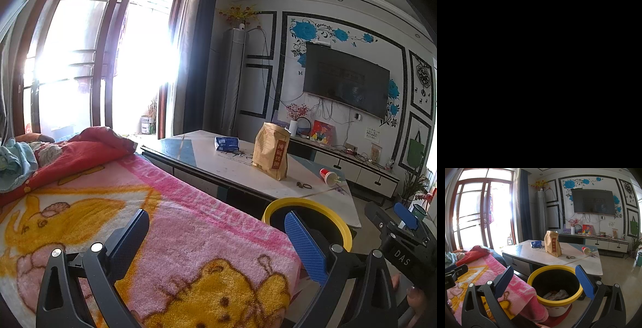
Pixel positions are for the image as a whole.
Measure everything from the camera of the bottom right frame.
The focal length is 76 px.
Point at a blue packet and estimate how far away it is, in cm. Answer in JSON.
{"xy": [536, 244], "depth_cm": 110.3}
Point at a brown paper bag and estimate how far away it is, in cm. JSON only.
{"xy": [552, 245], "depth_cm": 73.8}
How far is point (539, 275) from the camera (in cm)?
41.6
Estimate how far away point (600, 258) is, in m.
1.354
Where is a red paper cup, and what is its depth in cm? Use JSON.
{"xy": [586, 250], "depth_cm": 71.7}
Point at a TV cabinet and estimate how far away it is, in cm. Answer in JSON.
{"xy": [605, 243], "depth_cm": 134.3}
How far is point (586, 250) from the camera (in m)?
0.715
